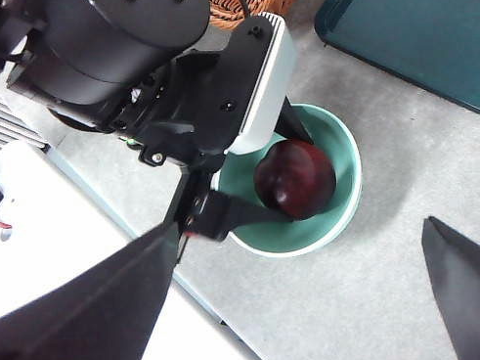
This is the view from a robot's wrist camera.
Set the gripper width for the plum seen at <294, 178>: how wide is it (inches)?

2.3 in

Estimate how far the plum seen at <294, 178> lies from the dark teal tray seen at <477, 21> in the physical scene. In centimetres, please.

21.4 cm

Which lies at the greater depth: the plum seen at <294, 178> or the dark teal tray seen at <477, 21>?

the dark teal tray

